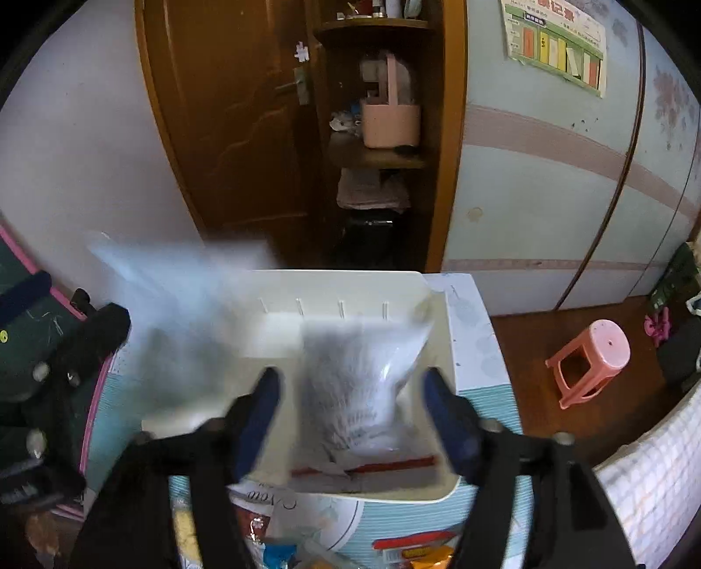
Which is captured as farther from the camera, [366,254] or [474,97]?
[366,254]

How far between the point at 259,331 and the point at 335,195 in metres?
1.13

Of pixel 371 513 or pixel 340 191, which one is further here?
pixel 340 191

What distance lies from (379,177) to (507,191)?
0.57 meters

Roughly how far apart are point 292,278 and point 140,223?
1165mm

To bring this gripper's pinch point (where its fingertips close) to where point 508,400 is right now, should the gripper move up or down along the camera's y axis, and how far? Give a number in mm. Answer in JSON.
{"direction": "down", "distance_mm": 89}

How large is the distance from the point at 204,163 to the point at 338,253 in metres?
0.93

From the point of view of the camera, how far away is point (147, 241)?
1.01 metres

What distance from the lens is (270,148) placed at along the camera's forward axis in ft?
3.72

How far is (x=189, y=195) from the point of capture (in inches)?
50.46

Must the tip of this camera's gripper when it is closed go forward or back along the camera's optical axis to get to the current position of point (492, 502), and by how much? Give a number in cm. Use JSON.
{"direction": "back", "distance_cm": 8.5}

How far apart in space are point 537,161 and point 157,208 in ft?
5.33

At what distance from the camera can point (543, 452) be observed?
0.06 m

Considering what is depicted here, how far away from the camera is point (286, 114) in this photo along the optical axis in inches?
39.41

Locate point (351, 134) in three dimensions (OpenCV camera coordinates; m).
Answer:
(0.002, -0.634, 0.877)

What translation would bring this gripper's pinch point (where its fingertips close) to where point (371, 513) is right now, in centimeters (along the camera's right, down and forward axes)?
(2.0, 18.6, 8.6)

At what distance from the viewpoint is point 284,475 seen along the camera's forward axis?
0.24 meters

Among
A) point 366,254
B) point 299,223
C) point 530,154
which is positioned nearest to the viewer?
point 530,154

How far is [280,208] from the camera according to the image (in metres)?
1.41

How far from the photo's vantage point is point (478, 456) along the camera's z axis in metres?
0.07

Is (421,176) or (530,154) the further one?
(421,176)

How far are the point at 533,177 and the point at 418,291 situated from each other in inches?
26.05

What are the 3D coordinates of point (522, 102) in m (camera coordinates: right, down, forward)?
(0.447, -0.519, 0.440)

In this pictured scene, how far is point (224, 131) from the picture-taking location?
40.70 inches

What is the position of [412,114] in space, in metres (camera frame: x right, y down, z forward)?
(0.181, -0.552, 0.634)

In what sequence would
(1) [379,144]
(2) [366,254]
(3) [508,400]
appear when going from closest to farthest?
(3) [508,400]
(1) [379,144]
(2) [366,254]

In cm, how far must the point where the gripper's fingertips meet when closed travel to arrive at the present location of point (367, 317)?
24.7
